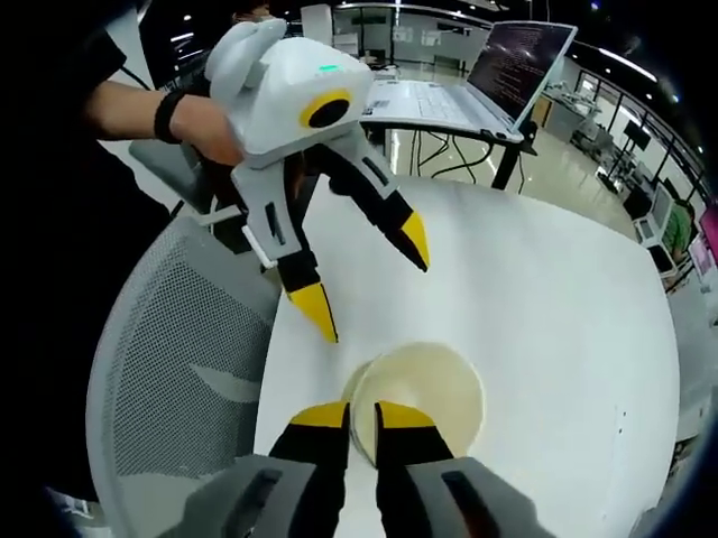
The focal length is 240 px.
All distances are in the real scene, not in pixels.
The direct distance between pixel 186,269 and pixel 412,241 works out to 22.6 cm.
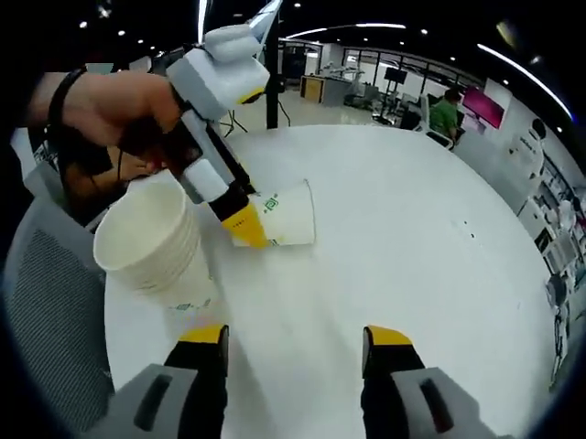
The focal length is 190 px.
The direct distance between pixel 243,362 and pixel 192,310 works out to 6.9 cm.
